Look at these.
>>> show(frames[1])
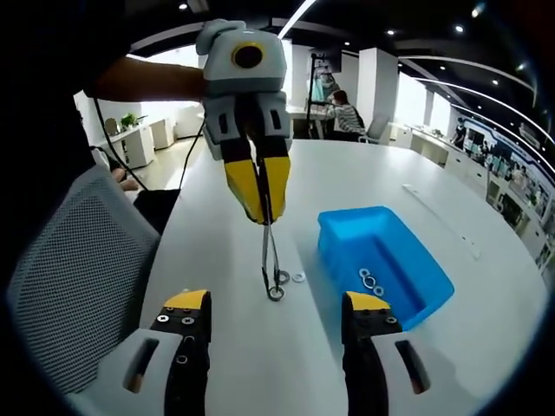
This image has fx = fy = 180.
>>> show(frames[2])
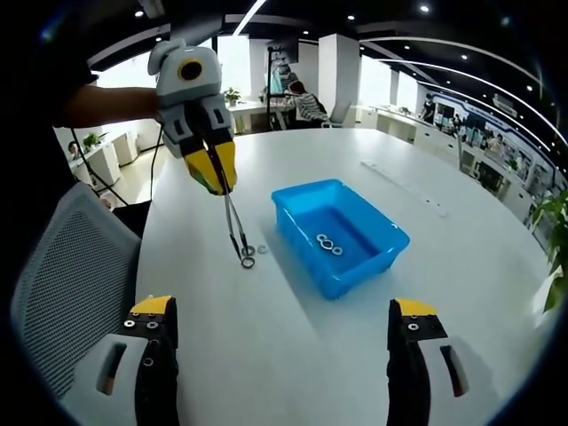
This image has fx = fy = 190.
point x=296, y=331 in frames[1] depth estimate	6 in
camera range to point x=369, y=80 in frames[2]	140 in
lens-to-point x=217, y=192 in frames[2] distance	6 in
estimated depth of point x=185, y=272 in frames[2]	9 in
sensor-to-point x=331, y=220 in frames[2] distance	12 in
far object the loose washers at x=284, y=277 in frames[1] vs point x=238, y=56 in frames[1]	the loose washers at x=284, y=277 in frames[1]
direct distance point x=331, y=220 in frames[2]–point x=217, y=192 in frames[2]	8 in
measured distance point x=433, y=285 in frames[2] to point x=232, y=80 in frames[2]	170 in
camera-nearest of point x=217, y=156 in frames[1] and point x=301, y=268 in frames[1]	point x=217, y=156 in frames[1]
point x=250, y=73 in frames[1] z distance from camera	5 in
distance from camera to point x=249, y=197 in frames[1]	5 in
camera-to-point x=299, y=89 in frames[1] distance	133 in
